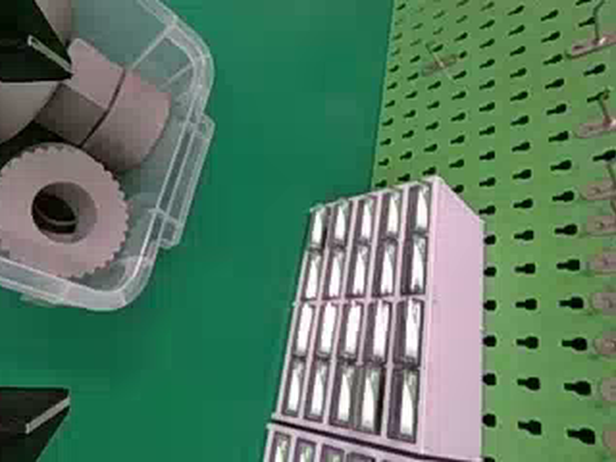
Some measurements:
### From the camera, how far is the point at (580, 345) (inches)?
20.6 inches or so.

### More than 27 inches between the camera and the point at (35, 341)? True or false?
False.

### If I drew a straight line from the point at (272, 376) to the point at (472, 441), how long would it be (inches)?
Around 10.4 inches.

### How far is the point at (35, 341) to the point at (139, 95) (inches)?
I get 10.1 inches.

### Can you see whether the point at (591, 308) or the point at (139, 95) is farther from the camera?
the point at (591, 308)

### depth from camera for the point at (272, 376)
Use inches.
Approximately 23.0 inches.

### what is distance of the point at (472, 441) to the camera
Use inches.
20.2 inches from the camera.

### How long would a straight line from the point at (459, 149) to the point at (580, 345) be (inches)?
Just about 14.2 inches.

